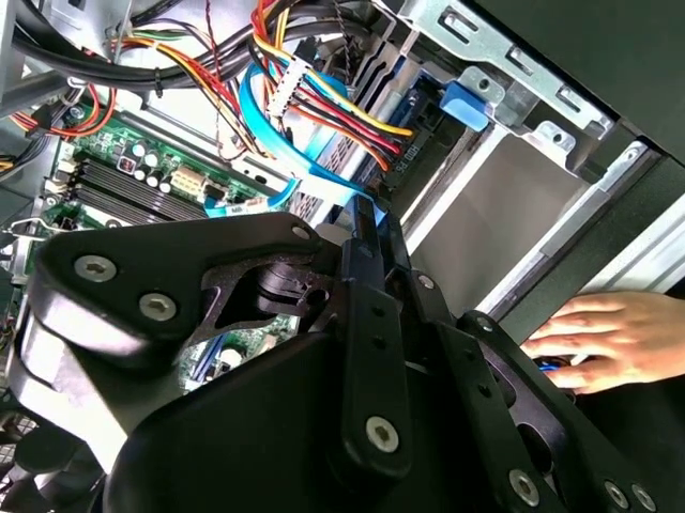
1. What's the 3D distance the spot at pixel (537, 383) to the spot at pixel (595, 281)?
about 13.7 inches
2. Determine whether the spot at pixel (252, 350) is located at a distance greater than 30 inches from the camera. Write 1 for yes and 0 for no.
0
3. Say the depth of the spot at pixel (672, 345).
about 15.1 inches
4. Of the two, the spot at pixel (103, 55) and the spot at pixel (179, 172), which one is farther back?
the spot at pixel (179, 172)
5. How far into the scene is the spot at pixel (595, 281), counting from the camera?
about 15.5 inches
6. camera to the spot at pixel (85, 448) distance pls
about 12.6 inches
7. In the actual world, the spot at pixel (672, 345) is how far from the spot at pixel (85, 448)?
about 20.0 inches
